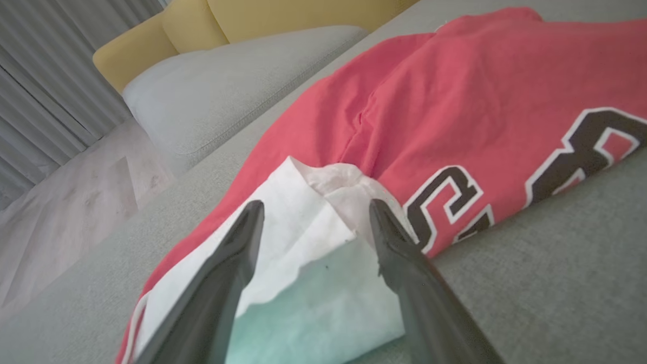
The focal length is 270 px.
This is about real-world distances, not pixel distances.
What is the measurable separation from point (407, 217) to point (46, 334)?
30.3 centimetres

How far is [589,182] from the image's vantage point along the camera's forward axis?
12.8 cm

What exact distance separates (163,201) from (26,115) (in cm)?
364.4

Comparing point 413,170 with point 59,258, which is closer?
point 413,170

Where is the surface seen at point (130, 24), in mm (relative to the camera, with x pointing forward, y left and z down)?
(2779, 2113, -1737)

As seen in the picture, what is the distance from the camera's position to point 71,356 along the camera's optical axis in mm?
166

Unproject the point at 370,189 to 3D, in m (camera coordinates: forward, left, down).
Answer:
(0.128, -0.023, 0.004)

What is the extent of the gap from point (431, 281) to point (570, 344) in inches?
2.98

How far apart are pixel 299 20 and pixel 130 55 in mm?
2092

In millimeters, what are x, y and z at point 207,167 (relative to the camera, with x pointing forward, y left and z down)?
(295, 131, -16)

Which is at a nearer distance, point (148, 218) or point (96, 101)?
point (148, 218)

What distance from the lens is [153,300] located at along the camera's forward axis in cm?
13.2

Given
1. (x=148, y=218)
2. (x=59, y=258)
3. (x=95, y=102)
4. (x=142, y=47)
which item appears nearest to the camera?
(x=148, y=218)

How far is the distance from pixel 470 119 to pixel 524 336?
0.103m

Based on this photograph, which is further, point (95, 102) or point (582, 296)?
point (95, 102)

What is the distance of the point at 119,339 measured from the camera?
161 mm

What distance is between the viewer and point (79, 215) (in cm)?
144.1

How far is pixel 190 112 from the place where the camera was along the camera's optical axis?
0.592 m

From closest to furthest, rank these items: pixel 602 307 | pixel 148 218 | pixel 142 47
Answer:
pixel 602 307
pixel 148 218
pixel 142 47

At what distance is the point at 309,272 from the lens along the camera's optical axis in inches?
4.12

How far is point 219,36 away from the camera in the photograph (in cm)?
147.6

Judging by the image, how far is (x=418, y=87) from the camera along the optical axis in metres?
0.162

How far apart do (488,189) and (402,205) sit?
4.0 centimetres
